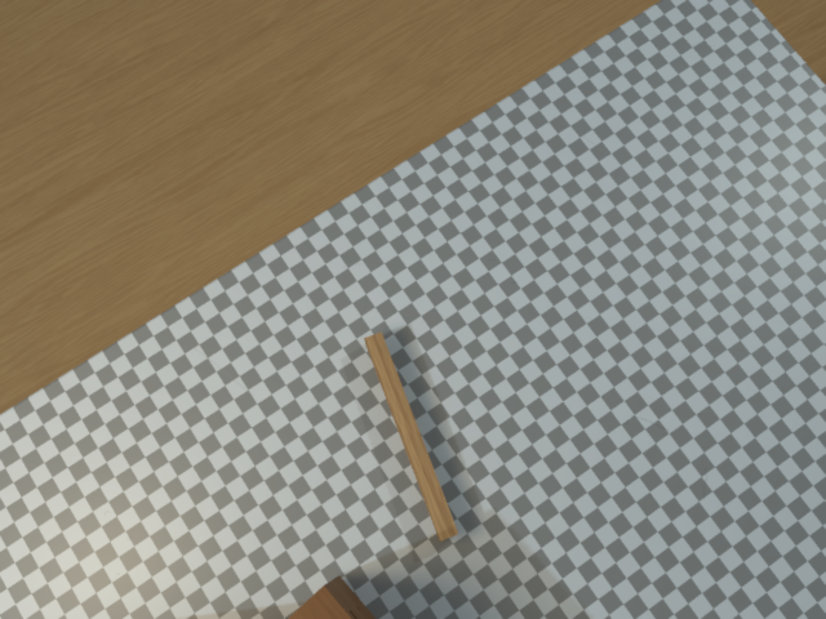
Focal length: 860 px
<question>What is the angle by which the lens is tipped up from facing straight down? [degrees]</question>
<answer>14</answer>
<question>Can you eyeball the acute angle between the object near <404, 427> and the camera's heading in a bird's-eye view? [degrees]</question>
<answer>21</answer>
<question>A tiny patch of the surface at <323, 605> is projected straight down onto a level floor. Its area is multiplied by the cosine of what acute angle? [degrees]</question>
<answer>0</answer>
